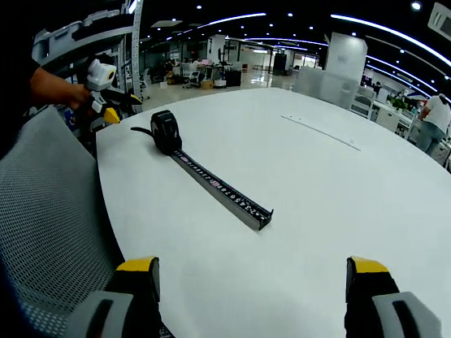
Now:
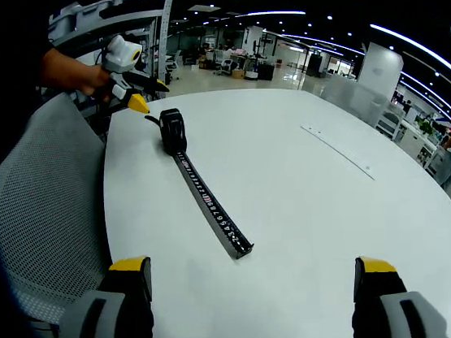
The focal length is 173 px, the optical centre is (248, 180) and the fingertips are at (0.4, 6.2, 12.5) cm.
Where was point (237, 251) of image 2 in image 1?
[259, 221]
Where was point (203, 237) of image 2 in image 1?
[217, 217]
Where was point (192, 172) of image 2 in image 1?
[194, 164]
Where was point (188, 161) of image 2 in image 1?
[187, 156]
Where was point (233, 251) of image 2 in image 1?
[253, 223]
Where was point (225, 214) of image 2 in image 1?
[237, 192]
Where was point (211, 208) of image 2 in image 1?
[222, 190]
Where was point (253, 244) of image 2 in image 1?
[272, 211]
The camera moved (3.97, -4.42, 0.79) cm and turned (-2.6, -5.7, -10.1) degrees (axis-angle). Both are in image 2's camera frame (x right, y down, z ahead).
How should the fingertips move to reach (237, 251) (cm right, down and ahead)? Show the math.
In image 1: (259, 221)
Lens distortion: too large to triangulate
Depth ≈ 20.7 cm
Right of the camera ≈ -1.4 cm
Down from the camera ≈ 9.1 cm
From the fingertips = (right, down, depth) - fingertips = (-1.4, 9.1, 20.7) - (0.4, 6.2, 12.5) = (-1.8, 2.9, 8.2) cm
Is that point where the fingertips would close? no
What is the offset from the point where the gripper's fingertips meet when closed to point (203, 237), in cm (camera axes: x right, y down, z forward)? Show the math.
In image 1: (217, 217)
Lens distortion: too large to triangulate
Depth ≈ 22.8 cm
Right of the camera ≈ -6.3 cm
Down from the camera ≈ 8.1 cm
From the fingertips = (right, down, depth) - fingertips = (-6.3, 8.1, 22.8) - (0.4, 6.2, 12.5) = (-6.7, 1.9, 10.3) cm
Is that point where the fingertips would close? no
